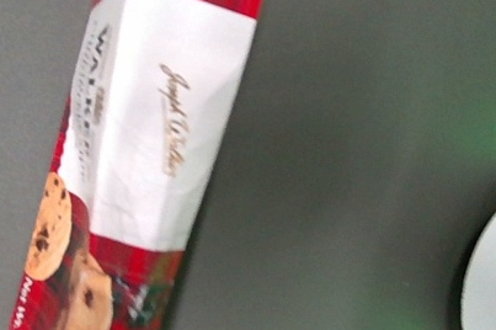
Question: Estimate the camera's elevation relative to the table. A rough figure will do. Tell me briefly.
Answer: The camera is at 9 in.

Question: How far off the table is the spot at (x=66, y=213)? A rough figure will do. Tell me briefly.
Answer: Its height is 1 in.

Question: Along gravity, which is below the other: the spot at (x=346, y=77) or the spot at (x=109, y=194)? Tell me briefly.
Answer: It's the spot at (x=346, y=77).

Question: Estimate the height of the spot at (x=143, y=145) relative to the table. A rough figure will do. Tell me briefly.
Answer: It's 4 in up.

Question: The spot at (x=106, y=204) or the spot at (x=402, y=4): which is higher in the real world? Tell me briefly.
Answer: The spot at (x=106, y=204) is higher.

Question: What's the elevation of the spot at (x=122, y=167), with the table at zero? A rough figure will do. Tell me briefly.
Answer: It's 3 in up.

